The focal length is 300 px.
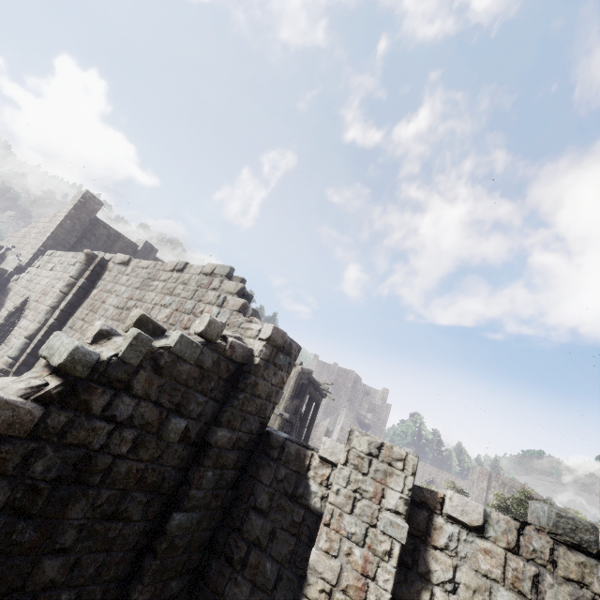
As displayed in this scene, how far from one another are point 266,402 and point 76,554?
3.59 metres

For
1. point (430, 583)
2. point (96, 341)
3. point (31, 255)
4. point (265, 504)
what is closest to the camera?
point (96, 341)

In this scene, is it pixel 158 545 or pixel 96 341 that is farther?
pixel 158 545

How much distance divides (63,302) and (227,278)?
7768mm

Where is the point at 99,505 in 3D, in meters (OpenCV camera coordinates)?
(-2.86, 2.94, 4.29)

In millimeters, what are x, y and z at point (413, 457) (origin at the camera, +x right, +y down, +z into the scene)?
(2023, 2789, 5328)

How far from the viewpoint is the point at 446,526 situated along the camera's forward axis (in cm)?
510

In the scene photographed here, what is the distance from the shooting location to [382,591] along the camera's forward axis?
4621 mm

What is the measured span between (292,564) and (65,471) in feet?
13.5

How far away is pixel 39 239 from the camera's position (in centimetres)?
1906

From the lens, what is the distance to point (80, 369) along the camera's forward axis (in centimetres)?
383

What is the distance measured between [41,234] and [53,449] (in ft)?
70.7

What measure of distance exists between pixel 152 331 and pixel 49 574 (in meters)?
3.34

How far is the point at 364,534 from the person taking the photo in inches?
196

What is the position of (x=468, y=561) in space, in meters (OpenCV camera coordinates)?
(2.72, 4.22, 4.85)

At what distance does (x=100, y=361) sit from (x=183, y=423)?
1.82m

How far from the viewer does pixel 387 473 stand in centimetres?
530

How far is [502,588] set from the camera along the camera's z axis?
4621 millimetres

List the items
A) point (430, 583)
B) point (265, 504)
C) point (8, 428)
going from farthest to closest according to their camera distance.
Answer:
1. point (265, 504)
2. point (430, 583)
3. point (8, 428)

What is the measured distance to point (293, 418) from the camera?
17656 millimetres

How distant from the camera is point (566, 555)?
4629mm

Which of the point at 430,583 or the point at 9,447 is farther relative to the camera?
the point at 430,583

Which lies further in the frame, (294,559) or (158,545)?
(294,559)
